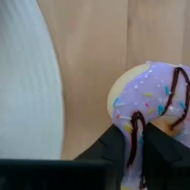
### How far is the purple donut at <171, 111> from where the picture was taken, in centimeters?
Its depth is about 9cm.

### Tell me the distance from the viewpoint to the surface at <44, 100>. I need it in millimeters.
Looks like 126mm.

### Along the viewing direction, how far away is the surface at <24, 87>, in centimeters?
It's roughly 12cm from the lens.

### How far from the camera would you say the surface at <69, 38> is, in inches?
It's about 5in away.

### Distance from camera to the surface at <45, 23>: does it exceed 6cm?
Yes

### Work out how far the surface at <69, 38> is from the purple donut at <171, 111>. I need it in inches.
About 3in, straight-line.

